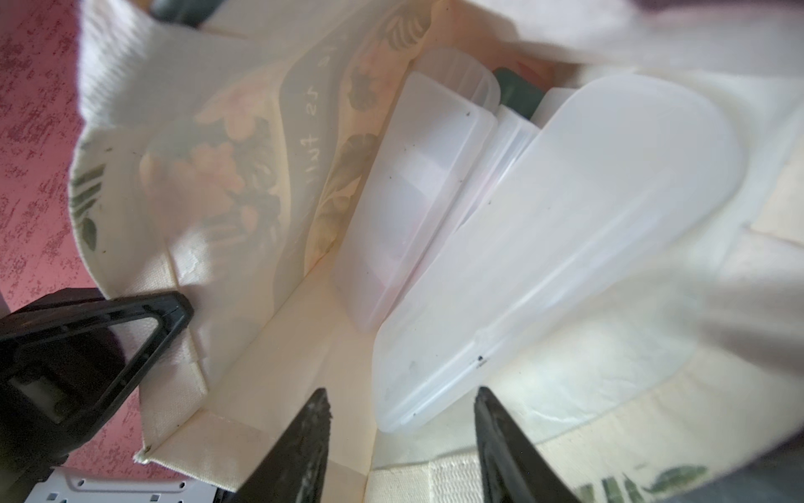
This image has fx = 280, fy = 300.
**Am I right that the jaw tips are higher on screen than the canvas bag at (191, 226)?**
No.

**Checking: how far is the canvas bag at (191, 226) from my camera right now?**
15.1 cm.

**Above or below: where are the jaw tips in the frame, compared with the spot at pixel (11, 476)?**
Above.

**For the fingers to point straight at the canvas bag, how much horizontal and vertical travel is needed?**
Left by 11.2 cm and up by 2.9 cm.

